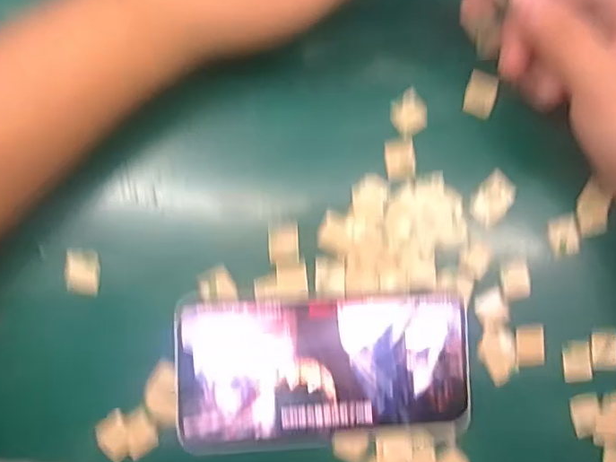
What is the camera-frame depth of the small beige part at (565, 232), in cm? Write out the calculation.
Edge pixels: (564, 215), (564, 255)
Real size parallel to the image plane: about 2.1 cm
Size in pixels = 255 - 215 = 40 px
Focal length: about 560 px
Depth = focal length * real size / size in pixels = 560 * 2.1 / 40 = 29.4 cm
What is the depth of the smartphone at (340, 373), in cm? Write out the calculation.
Edge pixels: (177, 379), (469, 366)
Real size parallel to the image plane: about 14.8 cm
Size in pixels = sqrt((469 - 177)^2 + (379 - 366)^2) = 292 px
Depth = focal length * real size / size in pixels = 560 * 14.8 / 292 = 28.4 cm
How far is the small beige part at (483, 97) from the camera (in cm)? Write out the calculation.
Edge pixels: (488, 73), (474, 116)
Real size parallel to the image plane: about 2.4 cm
Size in pixels = sqrt((488 - 474)^2 + (116 - 73)^2) = 45 px
Depth = focal length * real size / size in pixels = 560 * 2.4 / 45 = 29.9 cm
